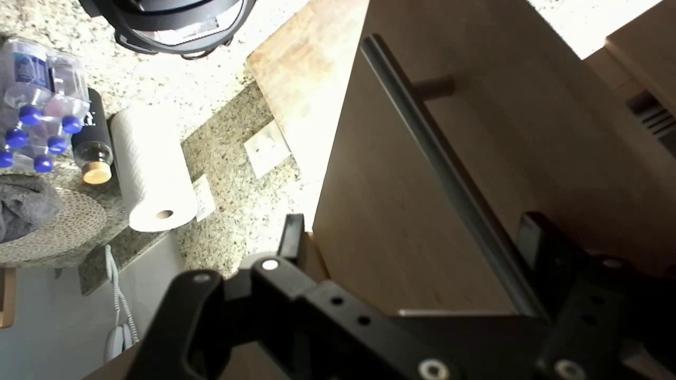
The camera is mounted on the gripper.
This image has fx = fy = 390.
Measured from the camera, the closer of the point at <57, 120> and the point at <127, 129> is the point at <57, 120>.
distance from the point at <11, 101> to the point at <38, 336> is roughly 111.5 centimetres
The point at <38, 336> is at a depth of 140.9 centimetres.
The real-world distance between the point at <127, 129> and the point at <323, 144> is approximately 49.5 centimetres.
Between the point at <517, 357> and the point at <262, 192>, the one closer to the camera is the point at <517, 357>.
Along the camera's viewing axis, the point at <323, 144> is 85.5 centimetres out.
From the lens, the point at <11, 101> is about 69.5 centimetres away.
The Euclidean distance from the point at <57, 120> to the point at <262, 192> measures 44.1 centimetres.
